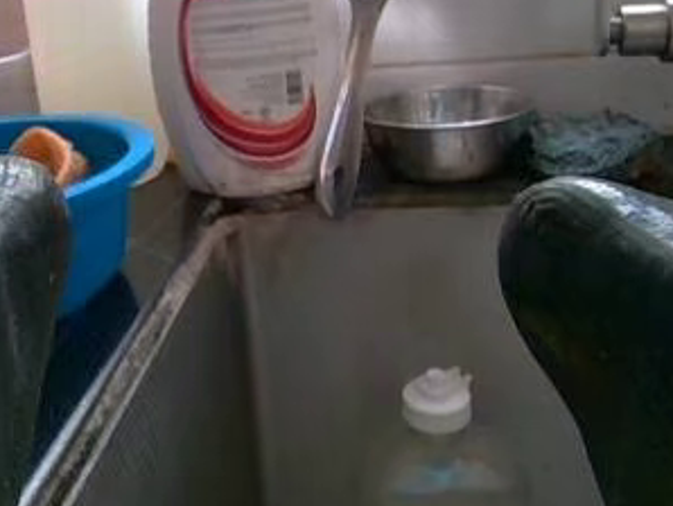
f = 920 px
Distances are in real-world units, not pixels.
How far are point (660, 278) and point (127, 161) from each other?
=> 26.7 centimeters.
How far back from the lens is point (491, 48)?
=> 47.1 centimeters.
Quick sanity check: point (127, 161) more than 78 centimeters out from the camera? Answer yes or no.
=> No.
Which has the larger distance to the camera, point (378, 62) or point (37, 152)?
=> Point (378, 62).
